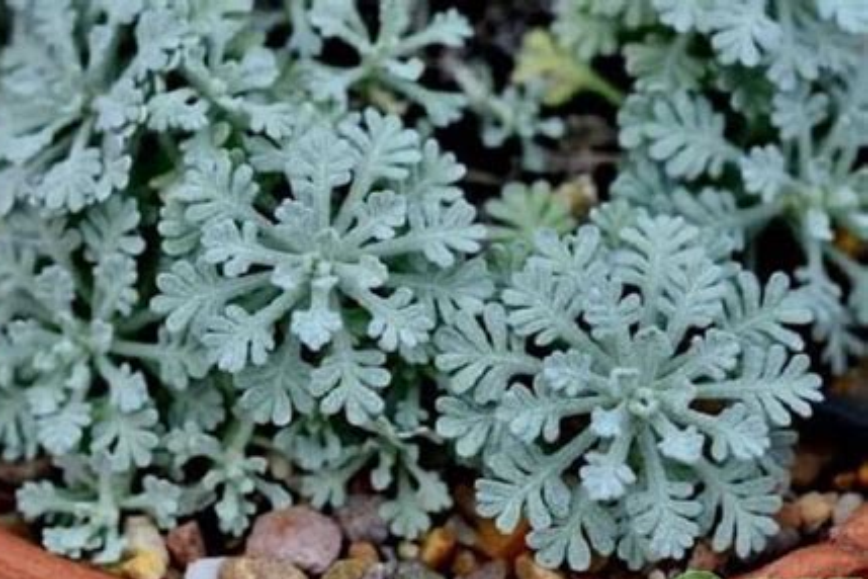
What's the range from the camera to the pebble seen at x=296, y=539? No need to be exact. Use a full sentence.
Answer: The pebble seen at x=296, y=539 has a depth from the camera of 0.39 metres.
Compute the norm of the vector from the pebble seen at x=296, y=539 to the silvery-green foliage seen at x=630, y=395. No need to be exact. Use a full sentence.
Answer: The distance separating the pebble seen at x=296, y=539 and the silvery-green foliage seen at x=630, y=395 is roughly 0.05 metres.
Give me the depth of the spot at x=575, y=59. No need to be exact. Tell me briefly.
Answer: The spot at x=575, y=59 is at a depth of 0.42 metres.
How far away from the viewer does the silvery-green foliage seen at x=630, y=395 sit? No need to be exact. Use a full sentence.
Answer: The silvery-green foliage seen at x=630, y=395 is at a depth of 0.38 metres.
